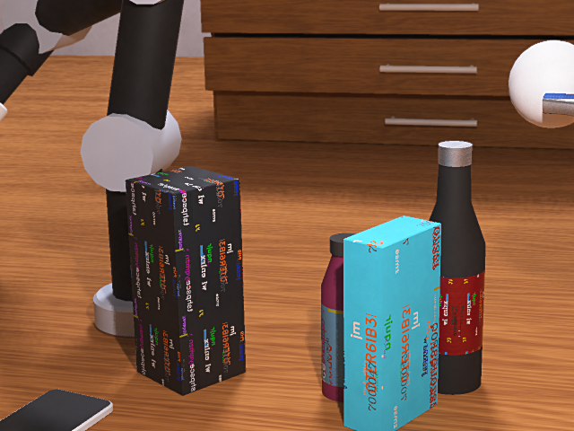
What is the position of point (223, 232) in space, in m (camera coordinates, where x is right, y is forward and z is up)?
(-0.059, 1.013, -0.015)

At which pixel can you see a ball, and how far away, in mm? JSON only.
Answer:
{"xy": [541, 79], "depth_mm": 809}

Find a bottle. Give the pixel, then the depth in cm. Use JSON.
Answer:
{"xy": [459, 273], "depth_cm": 97.9}

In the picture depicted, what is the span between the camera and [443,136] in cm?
199.9

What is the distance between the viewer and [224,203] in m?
1.007

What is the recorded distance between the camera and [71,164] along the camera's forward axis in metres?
1.944

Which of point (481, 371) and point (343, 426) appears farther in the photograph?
point (481, 371)

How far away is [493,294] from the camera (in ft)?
4.151

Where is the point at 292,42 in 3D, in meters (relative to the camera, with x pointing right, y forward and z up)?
(0.010, 1.941, 0.308)

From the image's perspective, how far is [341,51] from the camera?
6.319 feet

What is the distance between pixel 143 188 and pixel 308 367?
246 millimetres

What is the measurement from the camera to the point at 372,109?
2.014m

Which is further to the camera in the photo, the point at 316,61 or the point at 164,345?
the point at 316,61

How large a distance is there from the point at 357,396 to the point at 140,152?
0.346m

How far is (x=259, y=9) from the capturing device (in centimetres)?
192.8

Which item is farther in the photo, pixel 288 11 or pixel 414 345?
pixel 288 11

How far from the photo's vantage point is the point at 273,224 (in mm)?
1562

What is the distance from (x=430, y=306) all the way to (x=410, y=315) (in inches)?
1.20

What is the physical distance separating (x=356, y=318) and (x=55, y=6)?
559 mm
